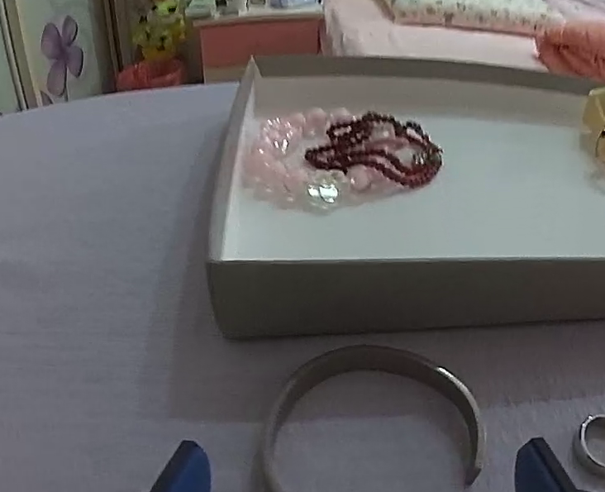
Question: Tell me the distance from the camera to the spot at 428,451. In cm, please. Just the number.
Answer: 13.9

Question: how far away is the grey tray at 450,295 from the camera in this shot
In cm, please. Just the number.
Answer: 16.2

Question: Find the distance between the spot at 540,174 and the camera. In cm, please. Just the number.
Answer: 26.3

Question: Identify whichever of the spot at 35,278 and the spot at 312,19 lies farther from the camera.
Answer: spot at 312,19

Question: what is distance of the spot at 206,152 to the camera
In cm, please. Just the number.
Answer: 28.5

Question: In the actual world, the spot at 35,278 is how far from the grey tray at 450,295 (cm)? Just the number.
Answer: 17.5

